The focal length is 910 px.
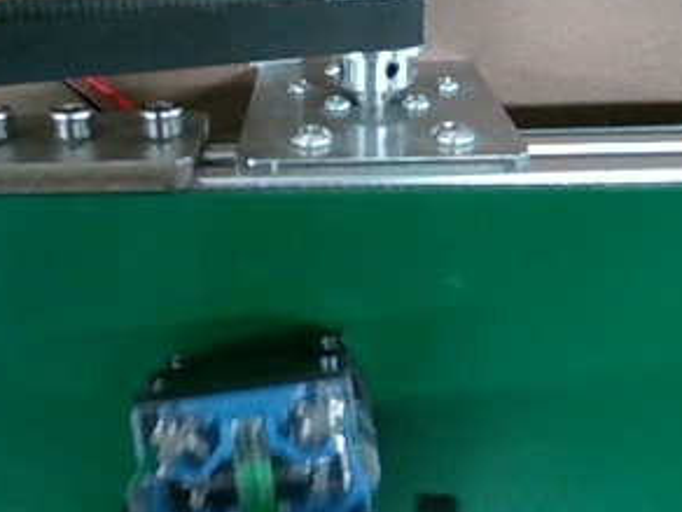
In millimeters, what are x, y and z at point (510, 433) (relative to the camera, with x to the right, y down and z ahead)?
(31, 33, 169)

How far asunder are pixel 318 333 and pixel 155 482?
38 mm

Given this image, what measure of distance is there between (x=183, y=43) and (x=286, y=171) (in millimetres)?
31

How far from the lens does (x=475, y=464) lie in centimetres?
17.2

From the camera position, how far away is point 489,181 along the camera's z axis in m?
0.15

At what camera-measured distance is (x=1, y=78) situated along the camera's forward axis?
5.85 inches

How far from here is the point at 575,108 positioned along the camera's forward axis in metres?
0.22

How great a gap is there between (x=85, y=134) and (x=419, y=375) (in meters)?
0.07

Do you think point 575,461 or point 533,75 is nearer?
point 575,461

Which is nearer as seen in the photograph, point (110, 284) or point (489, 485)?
point (110, 284)

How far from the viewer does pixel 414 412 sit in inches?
6.57

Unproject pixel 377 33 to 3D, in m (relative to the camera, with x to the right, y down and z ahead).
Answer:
(0.007, -0.042, 0.168)

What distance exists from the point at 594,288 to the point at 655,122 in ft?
0.26

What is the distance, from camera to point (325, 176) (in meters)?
0.15

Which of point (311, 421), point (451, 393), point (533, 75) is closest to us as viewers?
point (311, 421)

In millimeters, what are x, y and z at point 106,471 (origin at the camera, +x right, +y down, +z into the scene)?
(-44, 40, 171)

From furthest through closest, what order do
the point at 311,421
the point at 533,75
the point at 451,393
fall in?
1. the point at 533,75
2. the point at 451,393
3. the point at 311,421

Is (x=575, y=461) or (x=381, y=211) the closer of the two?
(x=381, y=211)

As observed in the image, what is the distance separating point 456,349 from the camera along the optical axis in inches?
6.34

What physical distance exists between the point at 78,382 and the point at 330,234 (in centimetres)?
5.3

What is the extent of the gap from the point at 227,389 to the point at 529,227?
5.6 centimetres

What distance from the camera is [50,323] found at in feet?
0.52

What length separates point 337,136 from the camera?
0.16 m
